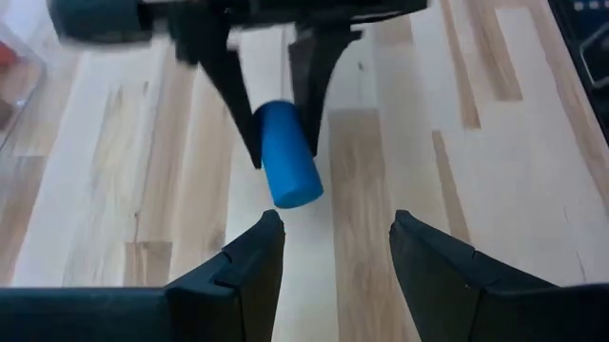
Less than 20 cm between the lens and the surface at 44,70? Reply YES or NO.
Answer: NO
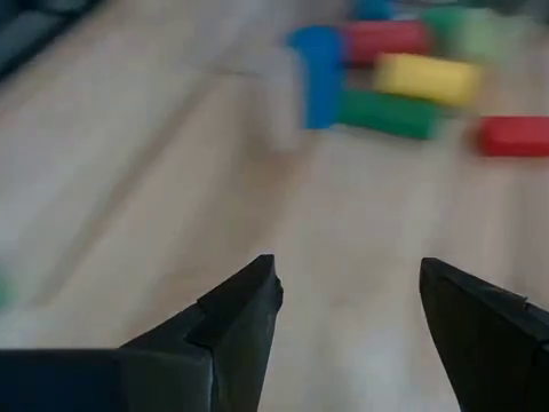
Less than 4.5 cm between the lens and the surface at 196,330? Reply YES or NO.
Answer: NO
